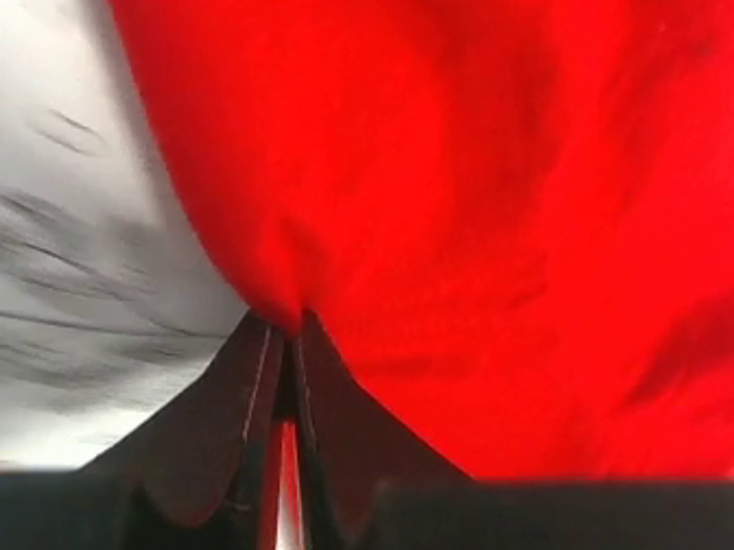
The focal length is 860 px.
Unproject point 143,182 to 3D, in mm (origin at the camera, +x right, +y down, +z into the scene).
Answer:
(-32, -13, 119)

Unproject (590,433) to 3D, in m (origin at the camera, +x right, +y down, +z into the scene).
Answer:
(0.057, 0.040, 0.229)

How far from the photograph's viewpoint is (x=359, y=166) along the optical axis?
137 millimetres

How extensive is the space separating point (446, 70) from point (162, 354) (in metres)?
0.066

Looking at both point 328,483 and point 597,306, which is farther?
point 597,306

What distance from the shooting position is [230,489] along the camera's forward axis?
73mm

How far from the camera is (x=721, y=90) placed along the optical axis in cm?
18.4

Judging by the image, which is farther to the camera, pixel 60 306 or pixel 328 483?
pixel 60 306

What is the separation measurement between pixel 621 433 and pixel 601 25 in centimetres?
12.3

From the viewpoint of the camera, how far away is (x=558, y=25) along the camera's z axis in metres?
0.142

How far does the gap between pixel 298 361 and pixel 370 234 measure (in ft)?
0.119

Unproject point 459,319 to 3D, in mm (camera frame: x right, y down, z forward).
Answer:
(18, 9, 171)

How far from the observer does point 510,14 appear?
13.6 centimetres

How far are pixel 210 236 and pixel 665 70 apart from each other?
99mm

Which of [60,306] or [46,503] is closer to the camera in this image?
[46,503]

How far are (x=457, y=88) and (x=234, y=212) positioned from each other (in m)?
0.043

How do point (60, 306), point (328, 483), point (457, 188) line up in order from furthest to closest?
point (457, 188) > point (60, 306) > point (328, 483)

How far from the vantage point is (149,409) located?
0.146 meters

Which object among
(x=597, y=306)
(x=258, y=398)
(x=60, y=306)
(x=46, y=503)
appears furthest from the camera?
(x=597, y=306)

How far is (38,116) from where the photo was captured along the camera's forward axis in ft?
0.342

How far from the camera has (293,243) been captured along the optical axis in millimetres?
136

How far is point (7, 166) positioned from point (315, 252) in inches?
2.03

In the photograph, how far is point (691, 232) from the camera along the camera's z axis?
21.2cm
